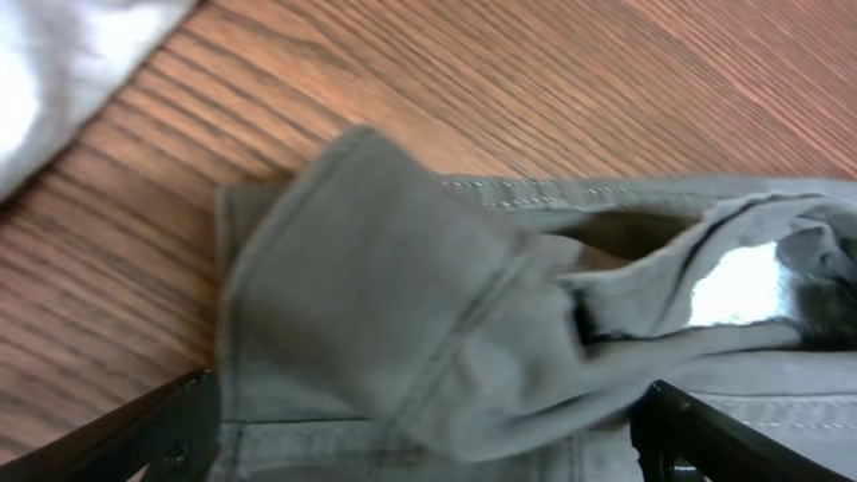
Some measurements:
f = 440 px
How much more must the gripper move forward for its fingers to be level with the grey cloth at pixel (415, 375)? Round it.
1 cm.
